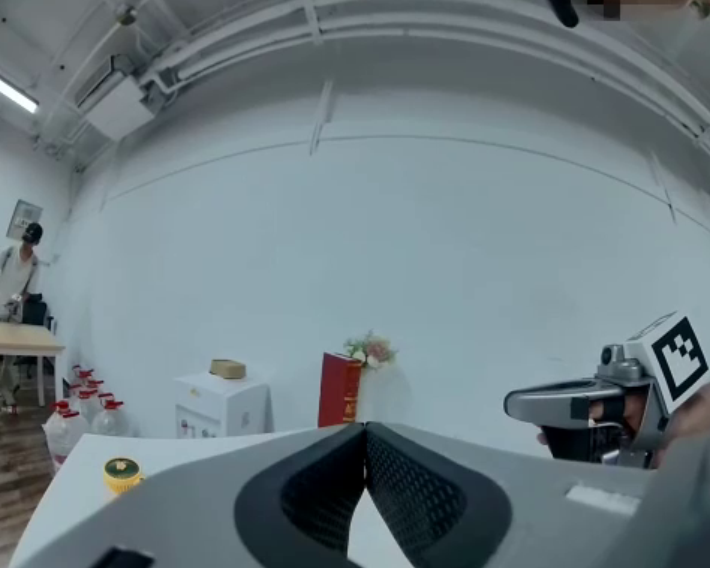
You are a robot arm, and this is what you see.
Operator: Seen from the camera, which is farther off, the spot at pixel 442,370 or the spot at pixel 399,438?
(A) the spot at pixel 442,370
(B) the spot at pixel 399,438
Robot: A
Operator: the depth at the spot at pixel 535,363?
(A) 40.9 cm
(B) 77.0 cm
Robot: B
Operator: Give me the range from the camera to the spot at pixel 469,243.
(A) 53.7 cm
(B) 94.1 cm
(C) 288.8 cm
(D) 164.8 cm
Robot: B
